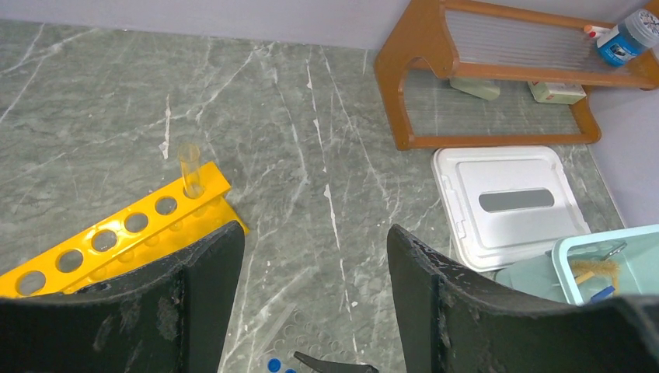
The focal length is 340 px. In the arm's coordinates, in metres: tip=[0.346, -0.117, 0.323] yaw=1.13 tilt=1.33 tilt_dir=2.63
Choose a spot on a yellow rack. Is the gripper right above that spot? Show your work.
Yellow rack: pixel (116, 233)
Where the gripper would land: (252, 300)
Offset right in the picture ≈ -0.145 m
Offset up in the picture ≈ 0.047 m
Picture right, in the arm's axes = (cos(yaw), sin(yaw)) = (cos(1.13), sin(1.13)) = (0.427, 0.904)
Picture up, in the arm's axes = (-sin(yaw), cos(yaw)) = (-0.904, 0.427)
Move = offset right × picture right + offset up × picture up = -0.145 × (0.427, 0.904) + 0.047 × (-0.904, 0.427) = (-0.104, -0.111) m
Target = tip + move = (0.346, -0.117) + (-0.104, -0.111) = (0.242, -0.228) m
Length of the move = √((-0.104)² + (-0.111)²) = 0.152 m
Lined up (within 0.02 m)? 0.152 ≥ 0.02, so no
